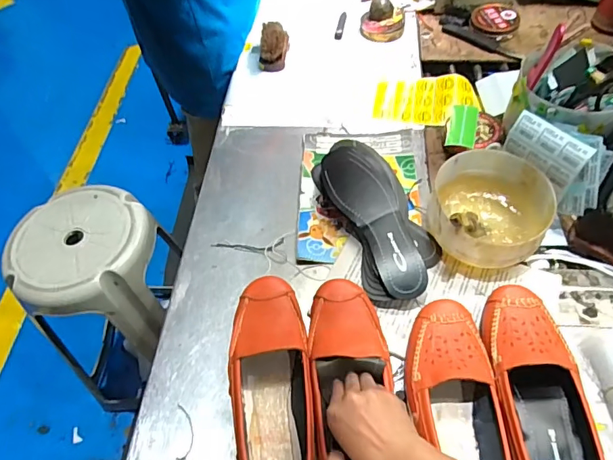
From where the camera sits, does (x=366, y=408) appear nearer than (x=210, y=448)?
Yes

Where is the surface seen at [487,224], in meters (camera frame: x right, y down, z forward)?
(0.250, -0.008, 0.641)

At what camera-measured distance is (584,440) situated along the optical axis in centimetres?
46.4

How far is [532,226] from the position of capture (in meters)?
0.638

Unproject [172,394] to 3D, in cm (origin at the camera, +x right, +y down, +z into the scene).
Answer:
(-15.6, 19.1, 54.0)

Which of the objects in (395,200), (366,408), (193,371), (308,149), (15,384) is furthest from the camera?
(15,384)

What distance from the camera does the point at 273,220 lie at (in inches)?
26.63

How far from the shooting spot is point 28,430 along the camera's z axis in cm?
127.1

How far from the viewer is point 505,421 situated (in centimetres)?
46.2

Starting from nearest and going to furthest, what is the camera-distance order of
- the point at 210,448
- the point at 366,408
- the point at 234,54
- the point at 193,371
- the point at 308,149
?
the point at 366,408 < the point at 210,448 < the point at 193,371 < the point at 308,149 < the point at 234,54

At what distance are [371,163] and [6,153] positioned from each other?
2.001 meters

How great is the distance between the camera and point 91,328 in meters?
1.300

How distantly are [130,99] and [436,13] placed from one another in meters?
1.511

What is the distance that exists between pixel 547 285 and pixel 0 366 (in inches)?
57.80

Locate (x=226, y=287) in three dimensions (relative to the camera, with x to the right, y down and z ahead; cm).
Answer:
(-10.6, 7.7, 62.1)

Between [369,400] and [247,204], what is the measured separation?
37.3 cm

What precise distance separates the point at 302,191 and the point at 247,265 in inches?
5.68

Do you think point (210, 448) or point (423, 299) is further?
point (423, 299)

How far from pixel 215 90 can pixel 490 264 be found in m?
0.623

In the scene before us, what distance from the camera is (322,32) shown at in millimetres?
947

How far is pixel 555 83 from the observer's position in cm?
62.0

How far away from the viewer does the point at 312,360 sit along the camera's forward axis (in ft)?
1.644
